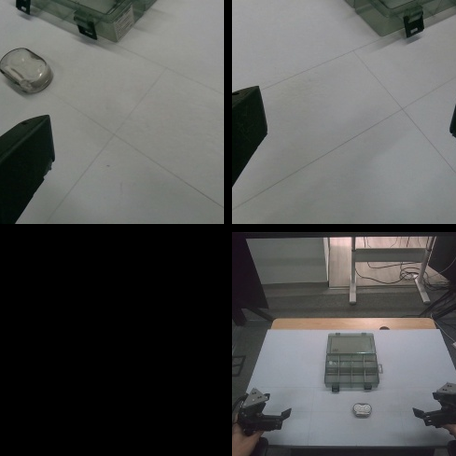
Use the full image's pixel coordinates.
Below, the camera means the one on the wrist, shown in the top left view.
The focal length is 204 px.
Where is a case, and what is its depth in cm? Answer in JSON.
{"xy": [25, 70], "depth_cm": 22.2}
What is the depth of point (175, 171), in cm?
17.1
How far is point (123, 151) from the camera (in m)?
0.184
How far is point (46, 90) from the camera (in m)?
0.227
